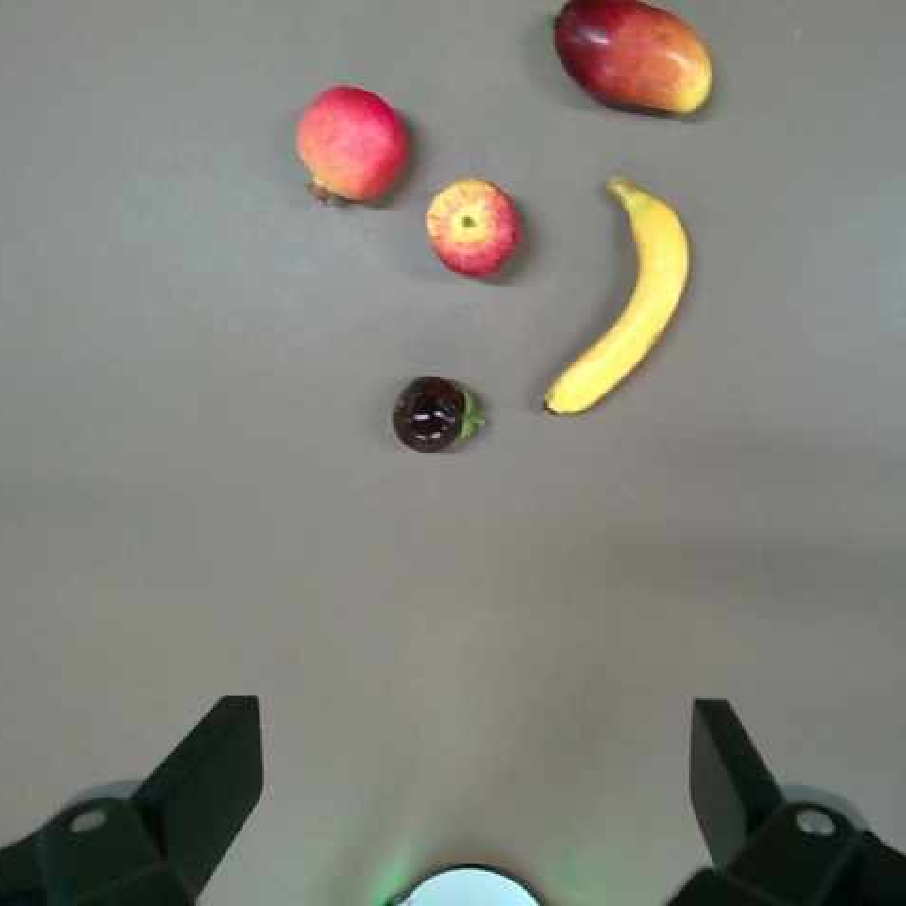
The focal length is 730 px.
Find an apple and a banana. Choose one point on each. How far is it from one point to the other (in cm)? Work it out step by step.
Apple: pixel (472, 227), depth ~ 53.4 cm
Banana: pixel (633, 304), depth ~ 56.6 cm
Difference in the image plane ~ 13.2 cm
Depth difference = 56.6 - 53.4 = 3.2 cm
Straight-line distance = sqrt(difference in the image plane**2 + depth difference**2) = sqrt(13.2**2 + 3.2**2) = 13.6 cm
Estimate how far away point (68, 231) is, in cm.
61.3
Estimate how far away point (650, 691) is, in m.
0.66
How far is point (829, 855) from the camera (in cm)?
9.7
